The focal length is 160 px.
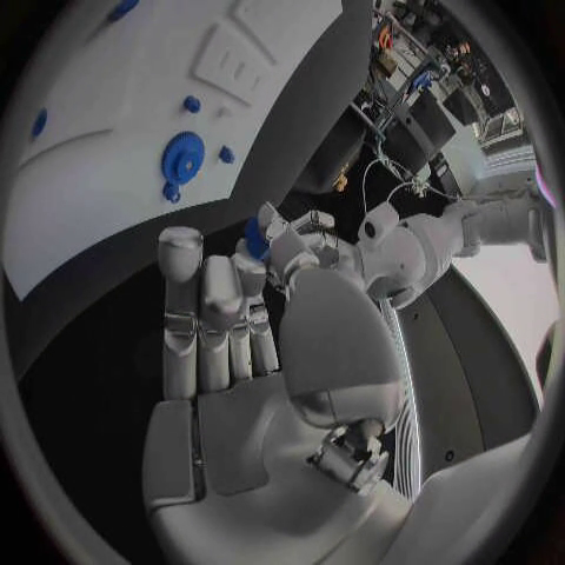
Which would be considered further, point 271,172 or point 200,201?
point 271,172

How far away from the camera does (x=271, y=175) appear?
1.395 feet

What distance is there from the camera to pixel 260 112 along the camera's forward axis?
204 millimetres

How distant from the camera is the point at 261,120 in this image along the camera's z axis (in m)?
0.221

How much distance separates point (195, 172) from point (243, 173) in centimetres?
15.5

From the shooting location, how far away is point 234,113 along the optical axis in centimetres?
17.2

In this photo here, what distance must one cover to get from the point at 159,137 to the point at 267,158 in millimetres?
277

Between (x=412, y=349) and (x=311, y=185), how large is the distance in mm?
2164

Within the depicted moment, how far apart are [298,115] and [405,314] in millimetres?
2564

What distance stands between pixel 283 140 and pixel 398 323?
2496 mm

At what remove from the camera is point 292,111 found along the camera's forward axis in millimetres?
264

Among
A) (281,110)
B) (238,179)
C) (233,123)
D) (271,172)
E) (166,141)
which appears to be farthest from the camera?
(271,172)

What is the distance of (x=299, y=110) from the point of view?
276 mm

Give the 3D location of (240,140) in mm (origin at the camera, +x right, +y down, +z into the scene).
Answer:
(-62, -192, 224)

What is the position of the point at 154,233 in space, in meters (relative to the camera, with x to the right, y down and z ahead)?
(-0.198, -0.064, 0.207)

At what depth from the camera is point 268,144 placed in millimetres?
302

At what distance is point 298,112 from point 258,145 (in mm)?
122

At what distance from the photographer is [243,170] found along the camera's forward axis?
0.301m

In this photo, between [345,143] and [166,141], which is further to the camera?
[345,143]

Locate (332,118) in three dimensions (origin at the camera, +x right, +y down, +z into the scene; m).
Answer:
(0.189, -0.457, 0.419)

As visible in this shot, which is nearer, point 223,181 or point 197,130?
point 197,130

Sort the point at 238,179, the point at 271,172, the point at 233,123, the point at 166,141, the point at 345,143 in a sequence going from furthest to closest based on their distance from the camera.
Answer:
the point at 345,143 → the point at 271,172 → the point at 238,179 → the point at 233,123 → the point at 166,141

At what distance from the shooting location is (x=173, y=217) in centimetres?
22.3
